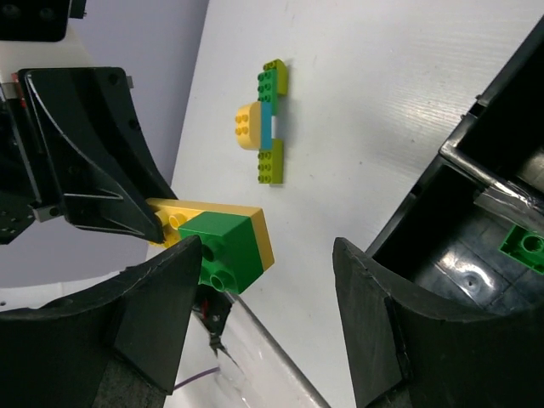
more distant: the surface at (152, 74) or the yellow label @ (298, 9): can't see any yellow label
